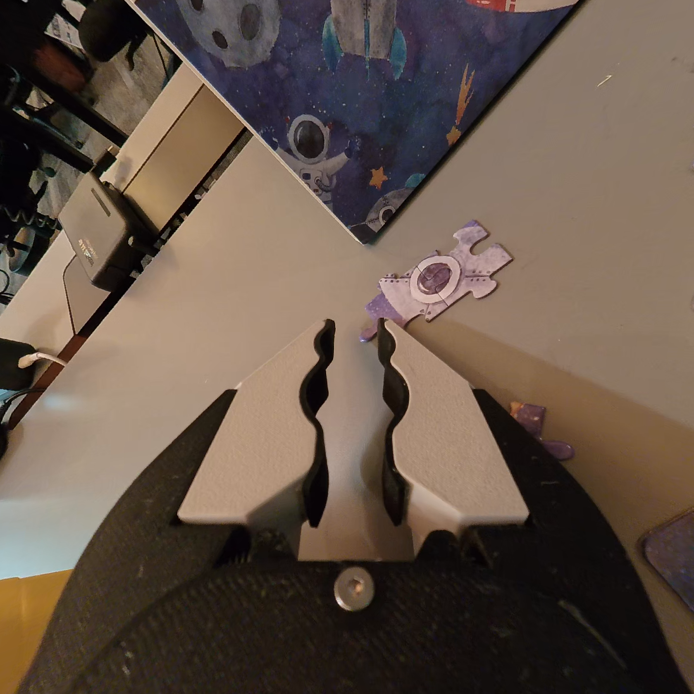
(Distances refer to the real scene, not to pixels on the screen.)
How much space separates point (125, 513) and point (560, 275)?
15.0 centimetres

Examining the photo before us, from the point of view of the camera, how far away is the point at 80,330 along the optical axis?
1.016ft

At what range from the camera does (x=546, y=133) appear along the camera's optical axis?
0.467 ft

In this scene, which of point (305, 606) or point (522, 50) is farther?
point (522, 50)

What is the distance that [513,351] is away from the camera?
12.6 centimetres

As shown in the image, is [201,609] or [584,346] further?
[584,346]

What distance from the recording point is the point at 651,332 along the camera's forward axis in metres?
0.106

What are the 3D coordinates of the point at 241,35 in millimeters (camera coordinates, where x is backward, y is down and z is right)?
(-119, -104, -35)

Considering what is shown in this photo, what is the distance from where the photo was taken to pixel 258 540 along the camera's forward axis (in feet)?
0.195

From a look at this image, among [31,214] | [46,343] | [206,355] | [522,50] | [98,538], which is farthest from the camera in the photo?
[31,214]

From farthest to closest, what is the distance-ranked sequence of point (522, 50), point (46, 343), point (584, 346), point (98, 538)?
point (46, 343) → point (522, 50) → point (584, 346) → point (98, 538)

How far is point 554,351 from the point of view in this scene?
0.118 meters

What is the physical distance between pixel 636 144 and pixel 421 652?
0.567 ft

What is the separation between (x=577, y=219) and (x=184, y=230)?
256 mm

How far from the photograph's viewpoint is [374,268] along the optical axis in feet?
0.552

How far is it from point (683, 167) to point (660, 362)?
7.1 cm

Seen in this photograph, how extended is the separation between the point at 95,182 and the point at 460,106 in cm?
32.6

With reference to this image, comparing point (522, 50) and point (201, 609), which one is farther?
point (522, 50)

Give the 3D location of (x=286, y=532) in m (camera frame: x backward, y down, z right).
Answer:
(-0.070, 0.040, -0.013)

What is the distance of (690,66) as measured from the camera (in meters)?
0.121

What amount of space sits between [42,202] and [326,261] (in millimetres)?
3501

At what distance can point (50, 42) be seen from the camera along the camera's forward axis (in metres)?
2.656

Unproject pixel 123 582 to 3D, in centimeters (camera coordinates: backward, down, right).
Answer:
(-5.4, 3.9, -3.6)
